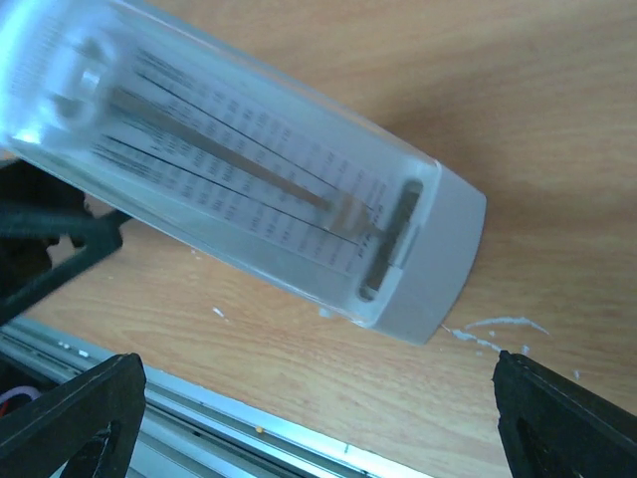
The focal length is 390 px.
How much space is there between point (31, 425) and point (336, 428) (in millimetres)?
201

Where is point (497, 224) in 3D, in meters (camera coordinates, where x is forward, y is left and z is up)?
(0.210, -0.098, 0.006)

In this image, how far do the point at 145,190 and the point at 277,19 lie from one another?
288 mm

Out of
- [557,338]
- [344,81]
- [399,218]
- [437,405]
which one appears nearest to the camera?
[399,218]

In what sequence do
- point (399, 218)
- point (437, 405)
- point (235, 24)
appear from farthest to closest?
point (235, 24)
point (437, 405)
point (399, 218)

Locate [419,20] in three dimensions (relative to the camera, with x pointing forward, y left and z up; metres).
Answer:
(0.261, -0.070, 0.145)

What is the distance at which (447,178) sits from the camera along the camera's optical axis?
0.170 m

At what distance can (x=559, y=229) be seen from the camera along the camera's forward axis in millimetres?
194

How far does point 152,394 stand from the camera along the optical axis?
0.321 m

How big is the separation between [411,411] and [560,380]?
0.154 meters

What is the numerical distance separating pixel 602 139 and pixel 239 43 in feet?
0.978

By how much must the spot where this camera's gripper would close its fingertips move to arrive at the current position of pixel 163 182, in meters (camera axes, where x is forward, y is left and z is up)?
(0.013, 0.043, 0.049)

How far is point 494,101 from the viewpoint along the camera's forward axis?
224mm

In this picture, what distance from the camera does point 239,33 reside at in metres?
0.359

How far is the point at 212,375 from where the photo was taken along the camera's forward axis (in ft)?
0.956

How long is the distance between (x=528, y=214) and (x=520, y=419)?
147mm

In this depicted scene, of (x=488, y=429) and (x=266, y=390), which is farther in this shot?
(x=266, y=390)

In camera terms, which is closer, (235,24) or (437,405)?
(437,405)

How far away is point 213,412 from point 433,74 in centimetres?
27.9

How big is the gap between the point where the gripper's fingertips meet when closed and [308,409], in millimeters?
167

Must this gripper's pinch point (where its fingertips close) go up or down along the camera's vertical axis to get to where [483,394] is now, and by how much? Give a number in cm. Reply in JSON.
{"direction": "down", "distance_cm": 4.6}

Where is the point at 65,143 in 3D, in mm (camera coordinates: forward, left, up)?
(96, 62, 23)

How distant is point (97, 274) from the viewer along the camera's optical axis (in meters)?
0.400

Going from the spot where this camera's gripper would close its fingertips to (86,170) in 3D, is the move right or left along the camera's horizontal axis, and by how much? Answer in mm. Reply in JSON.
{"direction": "left", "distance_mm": 60}

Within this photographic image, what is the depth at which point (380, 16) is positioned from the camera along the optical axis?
0.279m

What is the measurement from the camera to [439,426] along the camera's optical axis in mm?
204

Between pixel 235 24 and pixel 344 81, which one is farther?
pixel 235 24
